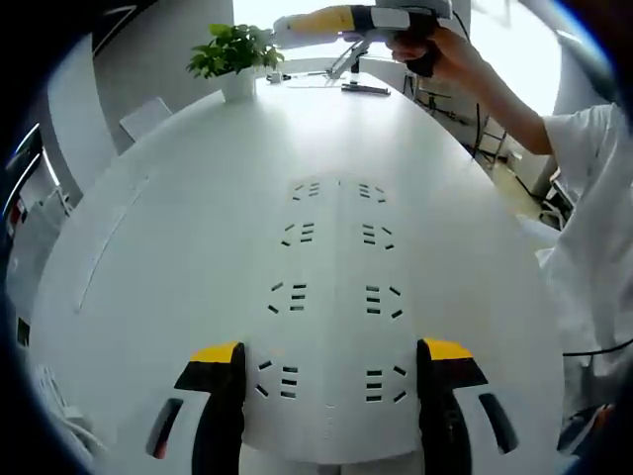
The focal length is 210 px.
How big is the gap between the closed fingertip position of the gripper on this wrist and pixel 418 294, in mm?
73

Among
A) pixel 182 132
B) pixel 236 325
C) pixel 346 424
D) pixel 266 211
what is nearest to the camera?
pixel 346 424

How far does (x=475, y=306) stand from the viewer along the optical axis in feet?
0.42

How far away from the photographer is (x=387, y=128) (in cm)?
32.7

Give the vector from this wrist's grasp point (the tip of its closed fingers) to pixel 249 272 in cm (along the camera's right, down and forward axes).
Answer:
(-5.6, -3.1, 2.8)

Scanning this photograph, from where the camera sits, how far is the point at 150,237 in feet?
0.59

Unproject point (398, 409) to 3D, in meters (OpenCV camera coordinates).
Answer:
(0.033, 0.074, 0.070)

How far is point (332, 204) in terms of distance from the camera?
15.0 centimetres

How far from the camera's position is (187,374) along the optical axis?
0.211 ft

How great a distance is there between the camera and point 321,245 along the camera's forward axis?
13.0 centimetres

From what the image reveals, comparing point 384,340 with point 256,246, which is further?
point 256,246

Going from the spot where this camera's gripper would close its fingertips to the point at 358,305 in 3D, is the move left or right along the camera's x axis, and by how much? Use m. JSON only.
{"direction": "right", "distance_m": 0.020}

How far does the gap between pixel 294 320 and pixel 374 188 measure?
12.0cm

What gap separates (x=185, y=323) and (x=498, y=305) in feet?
0.82

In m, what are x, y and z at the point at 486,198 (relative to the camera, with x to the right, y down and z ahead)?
(0.207, -0.064, 0.207)

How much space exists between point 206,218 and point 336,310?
0.555 ft

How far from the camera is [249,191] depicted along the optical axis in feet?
0.70

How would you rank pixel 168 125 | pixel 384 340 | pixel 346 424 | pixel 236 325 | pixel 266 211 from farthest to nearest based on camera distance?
pixel 168 125 → pixel 266 211 → pixel 236 325 → pixel 384 340 → pixel 346 424

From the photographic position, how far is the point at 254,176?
232mm

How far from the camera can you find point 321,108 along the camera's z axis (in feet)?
1.34

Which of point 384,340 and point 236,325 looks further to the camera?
point 236,325

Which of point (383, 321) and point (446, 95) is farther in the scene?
point (446, 95)

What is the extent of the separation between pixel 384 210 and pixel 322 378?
12.0cm

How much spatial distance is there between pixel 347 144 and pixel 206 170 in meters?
0.21

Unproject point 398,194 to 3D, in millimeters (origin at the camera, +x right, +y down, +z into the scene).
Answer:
(75, -55, 205)

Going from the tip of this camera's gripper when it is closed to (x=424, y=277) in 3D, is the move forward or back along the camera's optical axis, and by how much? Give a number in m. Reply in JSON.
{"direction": "forward", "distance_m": 0.022}

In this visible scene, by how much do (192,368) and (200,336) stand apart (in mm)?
60
